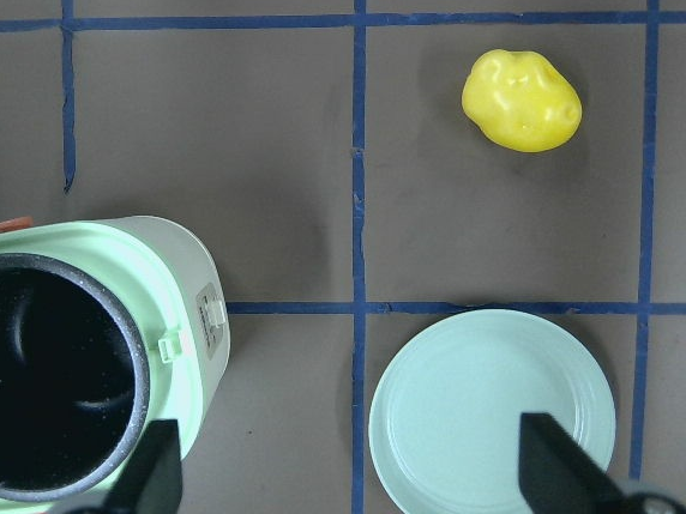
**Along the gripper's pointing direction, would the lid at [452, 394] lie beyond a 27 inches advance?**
Nope

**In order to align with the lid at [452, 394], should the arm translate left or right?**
right

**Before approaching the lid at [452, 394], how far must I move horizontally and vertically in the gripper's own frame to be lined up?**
Right: 4.4 inches, down: 4.7 inches

